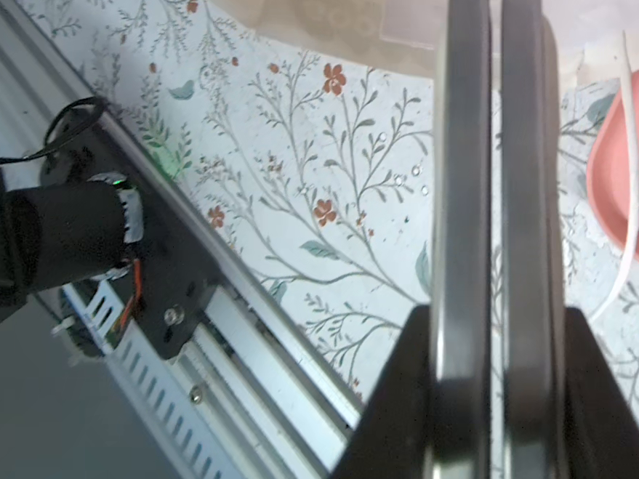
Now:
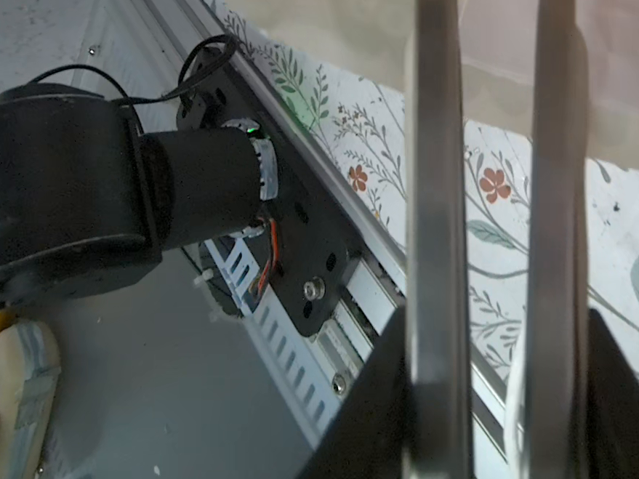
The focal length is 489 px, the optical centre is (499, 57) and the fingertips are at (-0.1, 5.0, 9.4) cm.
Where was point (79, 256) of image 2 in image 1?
out of view
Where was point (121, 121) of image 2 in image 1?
out of view
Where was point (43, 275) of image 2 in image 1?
out of view
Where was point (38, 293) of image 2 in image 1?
out of view
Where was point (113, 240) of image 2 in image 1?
out of view
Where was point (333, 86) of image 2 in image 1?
[196, 140]
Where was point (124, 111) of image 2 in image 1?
out of view
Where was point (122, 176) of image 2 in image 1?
out of view
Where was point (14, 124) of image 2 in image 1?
out of view
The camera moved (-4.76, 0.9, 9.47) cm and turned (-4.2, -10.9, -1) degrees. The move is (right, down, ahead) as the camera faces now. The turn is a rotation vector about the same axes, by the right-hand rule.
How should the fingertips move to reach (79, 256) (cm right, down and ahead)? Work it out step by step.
Match in image 1: out of view, so can't triangulate
Estimated depth ~ 21.0 cm
Right of the camera ~ -18.1 cm
Down from the camera ~ 8.0 cm
Offset = (right, down, depth) - fingertips = (-18.1, 8.0, 21.0) - (-0.1, 5.0, 9.4) = (-18.0, 3.0, 11.6) cm
If I closed now, would that point be between the fingertips? no
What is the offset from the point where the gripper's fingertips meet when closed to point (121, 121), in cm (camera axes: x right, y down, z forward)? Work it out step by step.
Match in image 1: out of view, so can't triangulate
Estimated depth ~ 24.9 cm
Right of the camera ~ -19.3 cm
Down from the camera ~ 3.1 cm
Offset = (right, down, depth) - fingertips = (-19.3, 3.1, 24.9) - (-0.1, 5.0, 9.4) = (-19.2, -1.9, 15.5) cm
If I closed now, would that point be between the fingertips? no
